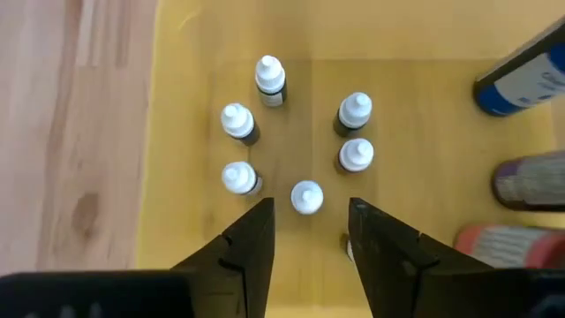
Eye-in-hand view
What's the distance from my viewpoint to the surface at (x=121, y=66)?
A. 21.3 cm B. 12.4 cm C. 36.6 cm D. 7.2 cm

A. 21.3 cm

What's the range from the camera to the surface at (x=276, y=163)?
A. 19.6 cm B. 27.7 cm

A. 19.6 cm

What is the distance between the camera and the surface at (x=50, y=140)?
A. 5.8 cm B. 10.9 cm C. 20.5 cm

C. 20.5 cm

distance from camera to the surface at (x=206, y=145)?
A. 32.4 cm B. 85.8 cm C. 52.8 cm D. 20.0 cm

D. 20.0 cm

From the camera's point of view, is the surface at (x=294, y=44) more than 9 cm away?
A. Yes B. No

A. Yes

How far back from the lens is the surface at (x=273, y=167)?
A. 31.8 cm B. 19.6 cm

B. 19.6 cm

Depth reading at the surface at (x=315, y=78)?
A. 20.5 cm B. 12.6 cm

A. 20.5 cm

